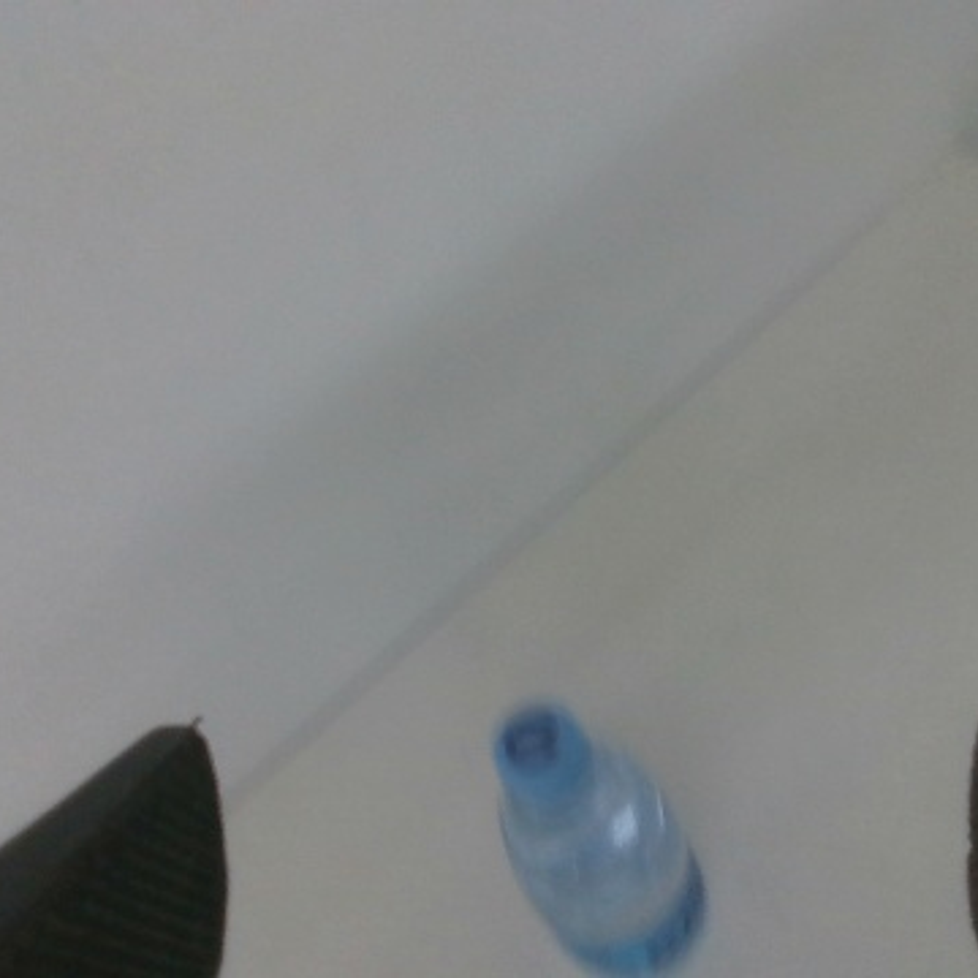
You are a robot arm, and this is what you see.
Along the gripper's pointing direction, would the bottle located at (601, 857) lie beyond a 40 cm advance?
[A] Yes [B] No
[B] No
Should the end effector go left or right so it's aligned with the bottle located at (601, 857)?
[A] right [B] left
[A] right
